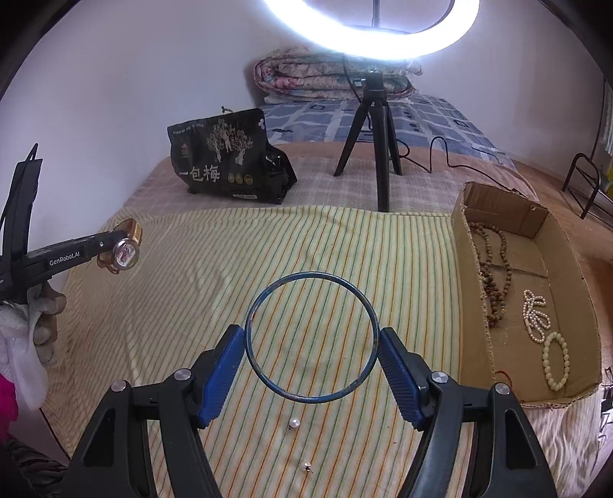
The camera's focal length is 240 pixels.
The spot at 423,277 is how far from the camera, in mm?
231 millimeters

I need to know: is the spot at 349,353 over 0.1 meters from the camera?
Yes

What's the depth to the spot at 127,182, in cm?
44.7 centimeters

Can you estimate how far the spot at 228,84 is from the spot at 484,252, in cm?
103.7 centimeters

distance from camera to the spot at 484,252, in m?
0.230 meters

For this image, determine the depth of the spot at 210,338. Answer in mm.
215 millimeters

